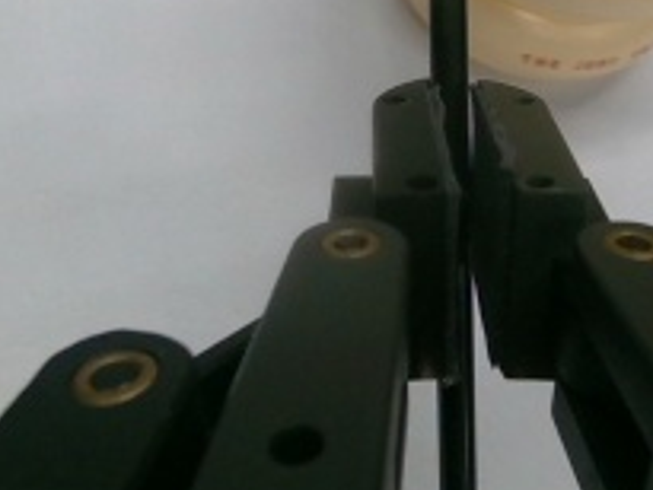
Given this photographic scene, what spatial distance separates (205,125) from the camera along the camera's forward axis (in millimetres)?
211

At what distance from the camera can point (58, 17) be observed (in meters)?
0.22

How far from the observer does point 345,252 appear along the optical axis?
7.9 centimetres

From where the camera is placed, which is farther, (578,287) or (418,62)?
(418,62)

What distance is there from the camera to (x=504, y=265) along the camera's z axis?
0.285 ft

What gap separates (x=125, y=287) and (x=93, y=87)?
2.47 inches

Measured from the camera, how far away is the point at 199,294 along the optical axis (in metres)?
0.20

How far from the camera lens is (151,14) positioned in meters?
0.22

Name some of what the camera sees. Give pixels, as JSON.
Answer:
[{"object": "pen", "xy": [450, 65]}]

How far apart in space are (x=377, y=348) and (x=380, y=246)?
0.02m

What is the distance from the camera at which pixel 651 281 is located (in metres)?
0.07

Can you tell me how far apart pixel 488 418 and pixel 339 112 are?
3.98 inches

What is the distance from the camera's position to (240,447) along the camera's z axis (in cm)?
5.5

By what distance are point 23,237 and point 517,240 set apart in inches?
6.05

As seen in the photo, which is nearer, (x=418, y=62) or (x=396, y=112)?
(x=396, y=112)

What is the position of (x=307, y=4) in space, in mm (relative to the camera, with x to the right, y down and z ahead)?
(-6, -79, 226)

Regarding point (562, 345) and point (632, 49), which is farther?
point (632, 49)

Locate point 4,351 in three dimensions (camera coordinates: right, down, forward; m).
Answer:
(-0.081, 0.027, 0.188)
